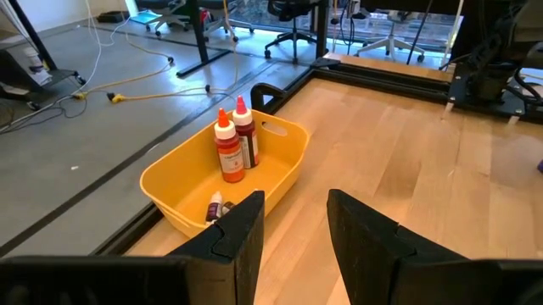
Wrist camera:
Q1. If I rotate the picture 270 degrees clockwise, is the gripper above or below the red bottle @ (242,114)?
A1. above

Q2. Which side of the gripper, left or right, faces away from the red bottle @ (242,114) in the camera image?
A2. right

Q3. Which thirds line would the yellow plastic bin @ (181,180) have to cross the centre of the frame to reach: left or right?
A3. right

